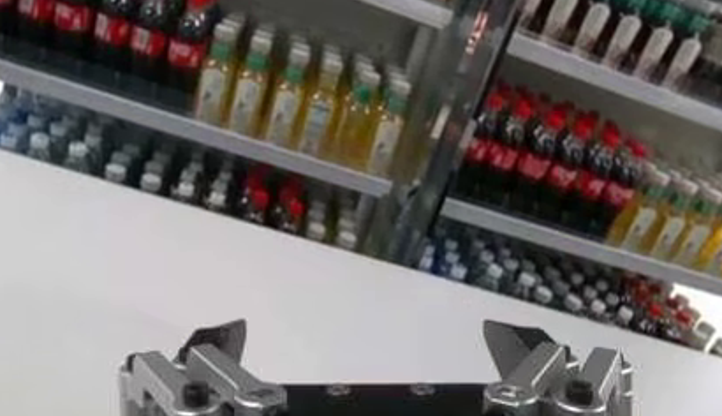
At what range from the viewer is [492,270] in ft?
4.328

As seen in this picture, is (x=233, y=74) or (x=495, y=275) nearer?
(x=233, y=74)

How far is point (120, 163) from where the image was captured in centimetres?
118.4

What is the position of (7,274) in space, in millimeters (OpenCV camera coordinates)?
(-267, 50, 427)

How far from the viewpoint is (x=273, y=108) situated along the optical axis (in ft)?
3.742

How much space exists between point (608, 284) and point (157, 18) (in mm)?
1246

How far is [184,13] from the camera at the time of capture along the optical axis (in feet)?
3.544

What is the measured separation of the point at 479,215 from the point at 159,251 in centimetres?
84.8

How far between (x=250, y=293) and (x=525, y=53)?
84.8 cm

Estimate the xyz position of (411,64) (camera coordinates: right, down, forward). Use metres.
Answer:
(0.123, -0.356, 1.438)

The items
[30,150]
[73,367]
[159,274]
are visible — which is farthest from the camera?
[30,150]

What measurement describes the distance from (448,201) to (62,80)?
0.794 m

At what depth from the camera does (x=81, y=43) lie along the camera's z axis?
1053 mm

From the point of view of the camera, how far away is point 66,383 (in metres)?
0.359

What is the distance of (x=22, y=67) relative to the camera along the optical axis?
1036 millimetres

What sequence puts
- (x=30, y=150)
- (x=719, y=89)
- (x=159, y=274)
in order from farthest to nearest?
(x=719, y=89)
(x=30, y=150)
(x=159, y=274)

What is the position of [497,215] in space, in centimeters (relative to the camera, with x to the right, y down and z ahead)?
(29.1, 1.6, 126.2)

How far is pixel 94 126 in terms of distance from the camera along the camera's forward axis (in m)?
1.254

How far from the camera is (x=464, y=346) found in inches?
22.69

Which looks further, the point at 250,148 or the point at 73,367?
the point at 250,148

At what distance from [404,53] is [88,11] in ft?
2.447

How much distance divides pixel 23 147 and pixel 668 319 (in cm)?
148.9

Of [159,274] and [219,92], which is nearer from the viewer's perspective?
[159,274]
